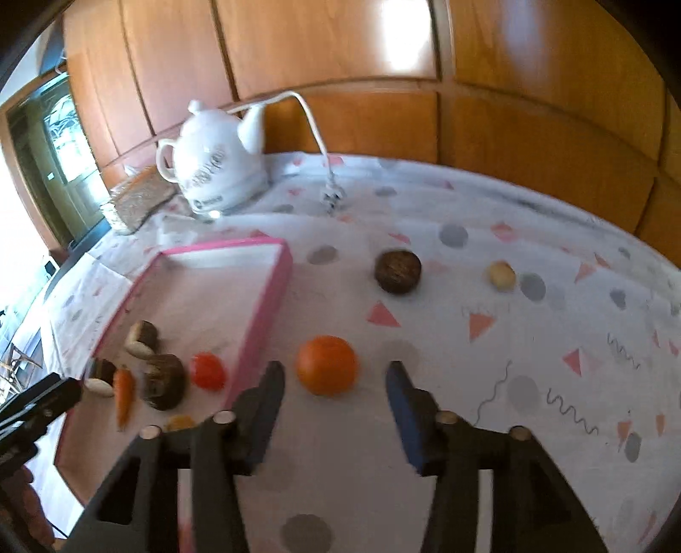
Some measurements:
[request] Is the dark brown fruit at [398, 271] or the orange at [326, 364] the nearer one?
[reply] the orange
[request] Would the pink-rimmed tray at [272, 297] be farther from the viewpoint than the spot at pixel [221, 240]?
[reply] no
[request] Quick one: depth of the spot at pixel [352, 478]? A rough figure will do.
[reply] approx. 13cm
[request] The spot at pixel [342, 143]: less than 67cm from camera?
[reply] yes
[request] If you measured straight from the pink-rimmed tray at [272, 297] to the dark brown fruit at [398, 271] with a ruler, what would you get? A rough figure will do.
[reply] approx. 10cm
